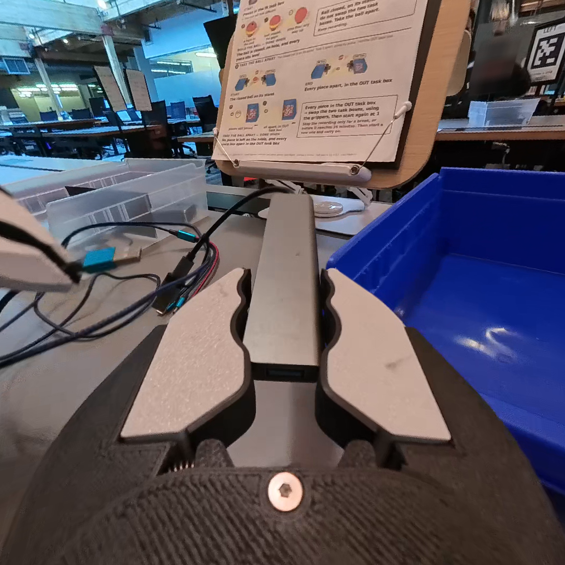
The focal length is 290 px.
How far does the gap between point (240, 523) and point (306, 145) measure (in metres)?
0.423

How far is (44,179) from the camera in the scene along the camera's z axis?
1.600ft

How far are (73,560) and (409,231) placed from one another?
290 mm

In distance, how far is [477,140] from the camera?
1.367m

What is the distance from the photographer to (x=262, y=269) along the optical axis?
0.422 feet

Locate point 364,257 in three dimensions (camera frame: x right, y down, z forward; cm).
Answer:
(5.7, -1.7, 19.8)

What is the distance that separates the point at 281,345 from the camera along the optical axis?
0.310 feet

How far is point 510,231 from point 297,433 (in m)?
0.326

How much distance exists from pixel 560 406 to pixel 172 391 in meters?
0.242

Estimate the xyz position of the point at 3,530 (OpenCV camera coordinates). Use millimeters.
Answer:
(-145, 129, 148)

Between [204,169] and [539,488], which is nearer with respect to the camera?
[539,488]

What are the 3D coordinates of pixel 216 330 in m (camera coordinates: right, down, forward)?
(-0.021, 0.015, 0.091)

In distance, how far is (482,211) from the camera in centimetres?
33.4

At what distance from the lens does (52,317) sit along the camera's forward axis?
31.2cm

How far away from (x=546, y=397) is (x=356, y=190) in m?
0.371

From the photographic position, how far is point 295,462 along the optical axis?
167 mm

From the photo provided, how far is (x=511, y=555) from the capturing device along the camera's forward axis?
42 millimetres

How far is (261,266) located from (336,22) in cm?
42.5

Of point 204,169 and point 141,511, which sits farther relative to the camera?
point 204,169

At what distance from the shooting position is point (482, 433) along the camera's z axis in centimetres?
6.2
